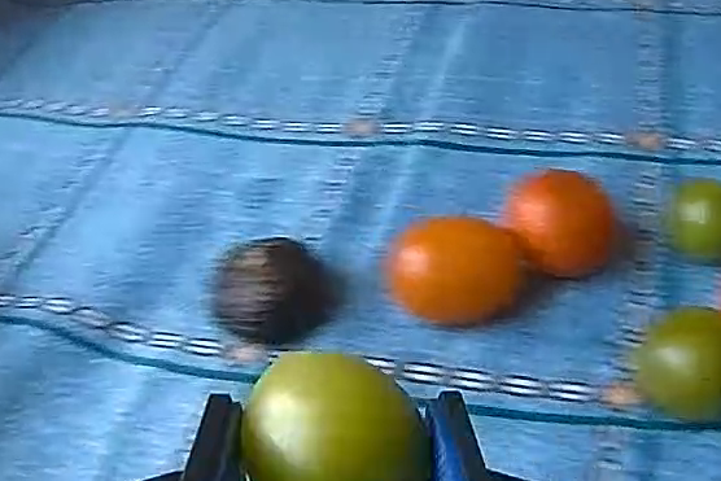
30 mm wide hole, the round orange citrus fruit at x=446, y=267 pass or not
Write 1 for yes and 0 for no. 0
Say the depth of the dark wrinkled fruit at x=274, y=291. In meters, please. about 0.264 m
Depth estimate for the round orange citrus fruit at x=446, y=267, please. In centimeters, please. about 25.1 cm
